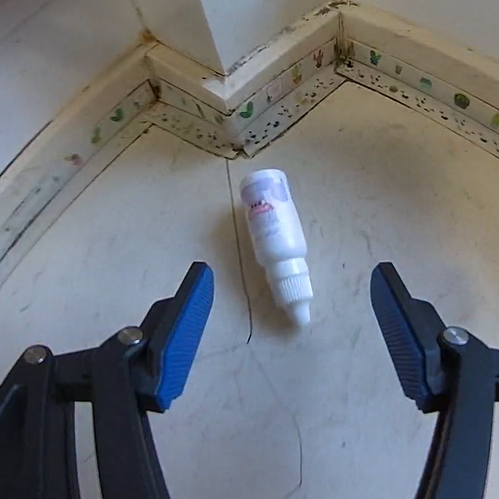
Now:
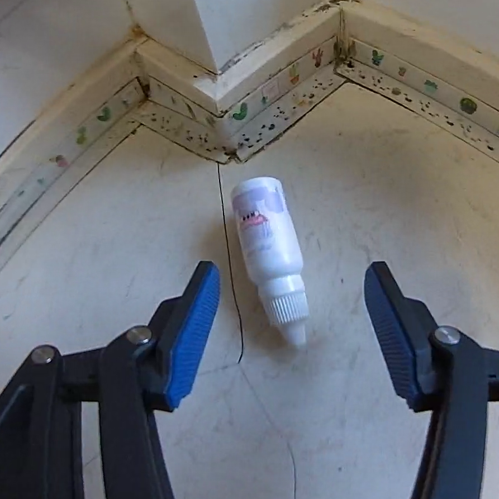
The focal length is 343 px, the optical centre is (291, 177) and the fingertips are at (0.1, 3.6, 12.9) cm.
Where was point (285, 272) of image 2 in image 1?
[290, 255]
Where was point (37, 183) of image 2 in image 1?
[53, 181]
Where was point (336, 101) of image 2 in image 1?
[336, 100]
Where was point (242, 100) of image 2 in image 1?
[248, 99]
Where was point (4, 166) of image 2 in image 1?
[21, 165]
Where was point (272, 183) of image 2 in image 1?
[277, 174]
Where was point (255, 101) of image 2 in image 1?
[260, 101]
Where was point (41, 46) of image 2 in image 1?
[57, 51]
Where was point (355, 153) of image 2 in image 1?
[355, 147]
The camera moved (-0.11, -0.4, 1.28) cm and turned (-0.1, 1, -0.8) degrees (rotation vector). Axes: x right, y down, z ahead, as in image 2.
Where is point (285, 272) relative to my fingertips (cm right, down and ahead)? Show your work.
Match in image 1: (290, 255)
Lens distortion: small
With the camera's turn undone = (290, 255) rotated by (0.1, -1, 0.8) degrees = (283, 254)
Disparity in y = 254 - 272 = -18 px
Pixels from centre = 254 - 177 = 77 px
Depth = (focal length × move down - pixels from centre × move ahead) / disparity = (343 × (-0.4) - 77 × 1.28) / (-18) = (-137.2 - 98.56) / (-18) = -235.76 / (-18) = 13.1 cm
Right of the camera = (x - centre x) × depth / focal length = (285 - 291) × 13.1 / 343 = -0.2 cm
Down from the camera = (y - centre y) × depth / focal length = (272 - 177) × 13.1 / 343 = 3.6 cm
Offset = (right, down, depth) - fingertips = (-0.2, 3.6, 13.1) - (0.1, 3.6, 12.9) = (-0.3, 0.0, 0.2) cm
Between the fingers? yes
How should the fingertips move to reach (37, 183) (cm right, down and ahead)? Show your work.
Match in image 1: (53, 181)
Lens distortion: too large to triangulate
Depth ≈ 18.4 cm
Right of the camera ≈ -17.1 cm
Down from the camera ≈ 0.4 cm
Offset = (right, down, depth) - fingertips = (-17.1, 0.4, 18.4) - (0.1, 3.6, 12.9) = (-17.2, -3.2, 5.5) cm
Between the fingers? no
